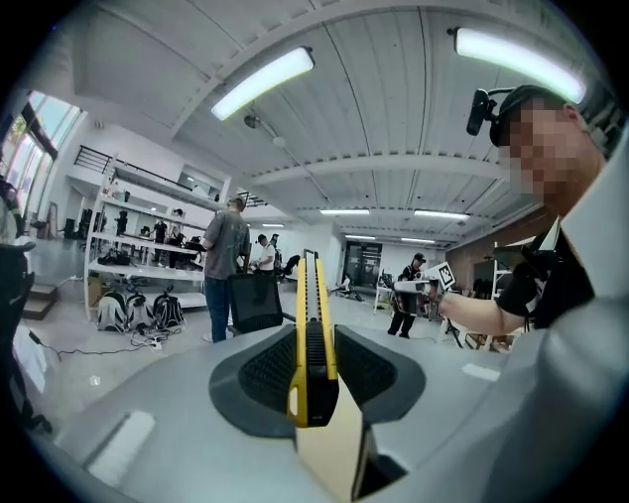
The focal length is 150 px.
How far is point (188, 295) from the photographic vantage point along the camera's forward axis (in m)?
2.152

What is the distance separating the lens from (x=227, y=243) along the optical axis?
129.4 cm

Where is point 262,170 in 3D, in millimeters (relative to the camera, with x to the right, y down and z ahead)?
(-1089, -1709, 2820)

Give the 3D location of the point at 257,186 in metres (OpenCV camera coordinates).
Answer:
(-1.392, -1.605, 3.361)

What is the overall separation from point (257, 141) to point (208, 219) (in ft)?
15.509

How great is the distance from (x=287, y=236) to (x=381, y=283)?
4.036m

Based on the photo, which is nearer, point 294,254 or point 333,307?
point 333,307

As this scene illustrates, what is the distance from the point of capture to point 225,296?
1321 mm

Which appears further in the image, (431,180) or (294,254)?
(294,254)

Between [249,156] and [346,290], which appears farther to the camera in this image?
[346,290]

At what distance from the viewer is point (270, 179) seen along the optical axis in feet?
9.473

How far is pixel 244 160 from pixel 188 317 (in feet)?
9.625

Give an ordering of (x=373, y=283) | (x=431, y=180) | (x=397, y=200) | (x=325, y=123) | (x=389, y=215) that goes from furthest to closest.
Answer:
(x=373, y=283)
(x=389, y=215)
(x=397, y=200)
(x=431, y=180)
(x=325, y=123)

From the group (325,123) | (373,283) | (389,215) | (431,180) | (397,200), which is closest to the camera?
(325,123)

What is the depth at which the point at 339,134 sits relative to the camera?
170.5cm

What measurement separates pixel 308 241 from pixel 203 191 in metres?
5.632

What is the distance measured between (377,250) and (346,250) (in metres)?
1.284

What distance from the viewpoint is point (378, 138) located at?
162.8cm

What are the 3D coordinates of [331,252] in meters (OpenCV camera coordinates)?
(0.651, 0.037, 5.589)

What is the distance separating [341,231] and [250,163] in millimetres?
4217

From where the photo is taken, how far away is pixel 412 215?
348.0 cm

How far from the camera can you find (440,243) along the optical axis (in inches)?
195.58

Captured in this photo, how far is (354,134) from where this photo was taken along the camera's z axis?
1655 mm
